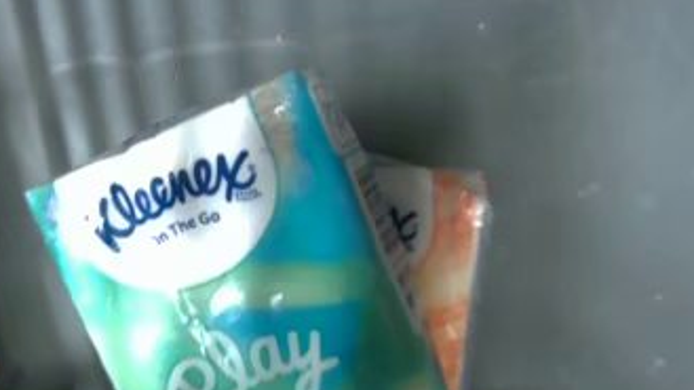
Which is nearer to the camera, would you say: the point at <9, 197> or the point at <136, 386>? Answer in a sentence.
=> Between the point at <136, 386> and the point at <9, 197>, the nearer to the camera turns out to be the point at <136, 386>.
Which of the point at <541, 28> and the point at <353, 296> is at the front, depth-wise? Answer in a sentence.
=> Of the point at <541, 28> and the point at <353, 296>, nearest the camera position is the point at <353, 296>.
Not the pixel distance, the real one: how far is the point at <279, 34> from the point at <9, 197>? Answer in a sentence.
=> The distance from the point at <279, 34> to the point at <9, 197> is 0.072 meters.
How far away does the point at <492, 374> sit from the point where this was shot? Answer in a sentence.
=> Along the camera's viewing axis, the point at <492, 374> is 0.160 meters out.
